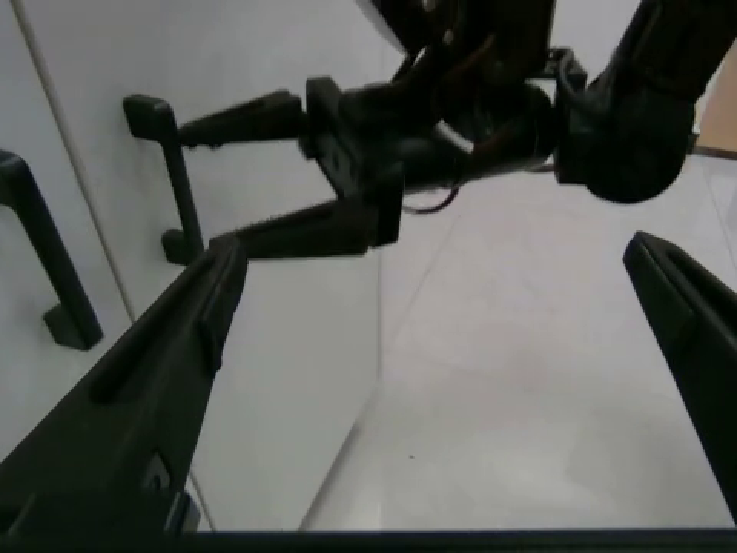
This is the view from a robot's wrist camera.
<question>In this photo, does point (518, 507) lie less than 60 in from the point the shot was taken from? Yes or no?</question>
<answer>Yes.</answer>
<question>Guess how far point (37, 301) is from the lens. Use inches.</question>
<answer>11 in.</answer>
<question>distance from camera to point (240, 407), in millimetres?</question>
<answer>496 mm.</answer>
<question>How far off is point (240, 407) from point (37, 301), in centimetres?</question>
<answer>26 cm.</answer>
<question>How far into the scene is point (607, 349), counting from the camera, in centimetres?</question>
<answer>98 cm.</answer>
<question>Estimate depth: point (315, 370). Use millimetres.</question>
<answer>633 mm.</answer>
